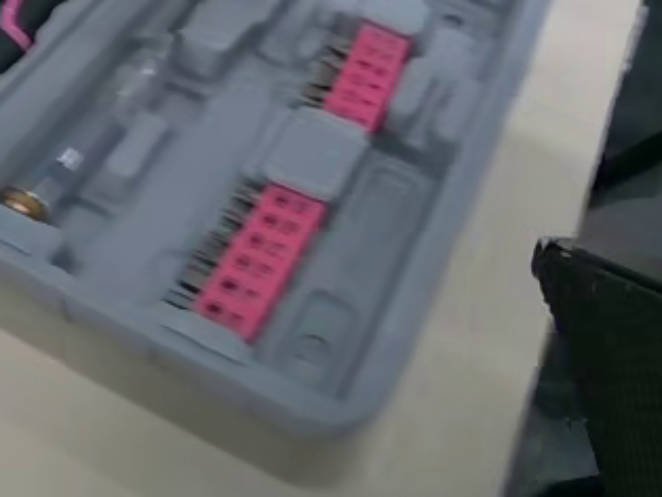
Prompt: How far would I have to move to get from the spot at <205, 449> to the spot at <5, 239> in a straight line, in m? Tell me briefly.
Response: About 0.071 metres.

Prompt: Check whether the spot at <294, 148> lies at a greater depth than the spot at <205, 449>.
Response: Yes.

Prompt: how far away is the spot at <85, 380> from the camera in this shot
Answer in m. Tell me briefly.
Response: The depth is 0.196 metres.

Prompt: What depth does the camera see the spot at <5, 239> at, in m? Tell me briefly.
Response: It's roughly 0.196 metres from the lens.

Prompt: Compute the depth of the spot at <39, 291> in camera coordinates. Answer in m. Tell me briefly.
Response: The depth is 0.192 metres.

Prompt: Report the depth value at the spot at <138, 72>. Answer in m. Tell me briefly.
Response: Roughly 0.246 metres.

